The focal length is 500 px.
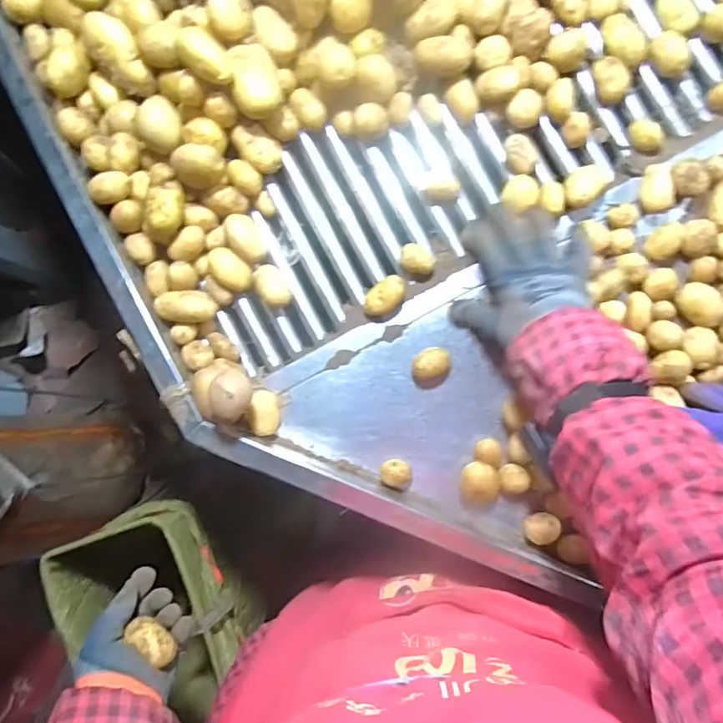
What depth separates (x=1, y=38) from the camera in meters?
0.572

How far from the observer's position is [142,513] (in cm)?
81.5

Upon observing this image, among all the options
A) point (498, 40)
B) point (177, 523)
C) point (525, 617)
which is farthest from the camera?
point (177, 523)

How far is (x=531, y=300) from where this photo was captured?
0.487m

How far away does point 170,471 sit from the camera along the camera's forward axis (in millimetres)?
1392

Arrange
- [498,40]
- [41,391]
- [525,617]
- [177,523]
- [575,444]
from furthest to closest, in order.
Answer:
[41,391], [177,523], [498,40], [525,617], [575,444]

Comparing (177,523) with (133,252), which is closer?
(133,252)

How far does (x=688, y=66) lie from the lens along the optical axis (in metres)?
0.558

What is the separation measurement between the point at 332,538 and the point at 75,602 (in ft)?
2.094

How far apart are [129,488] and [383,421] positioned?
38.34 inches

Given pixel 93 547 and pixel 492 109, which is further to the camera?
pixel 93 547

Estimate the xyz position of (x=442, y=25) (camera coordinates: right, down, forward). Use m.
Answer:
(0.087, -0.361, 0.542)

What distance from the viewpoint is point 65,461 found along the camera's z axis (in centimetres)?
103.1

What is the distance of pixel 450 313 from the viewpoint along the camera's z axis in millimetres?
570

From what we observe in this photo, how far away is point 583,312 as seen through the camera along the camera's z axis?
45.2cm

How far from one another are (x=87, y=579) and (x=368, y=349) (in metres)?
0.612

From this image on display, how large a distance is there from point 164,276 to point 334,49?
30.9 centimetres

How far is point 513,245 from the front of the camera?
1.704 feet

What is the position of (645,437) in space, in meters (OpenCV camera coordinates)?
(0.198, 0.053, 0.352)

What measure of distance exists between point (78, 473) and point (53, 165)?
762 millimetres

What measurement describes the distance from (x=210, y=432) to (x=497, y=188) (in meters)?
0.421

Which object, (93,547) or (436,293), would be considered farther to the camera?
(93,547)

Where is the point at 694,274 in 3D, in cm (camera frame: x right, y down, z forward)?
(36.2, -9.5, 54.9)
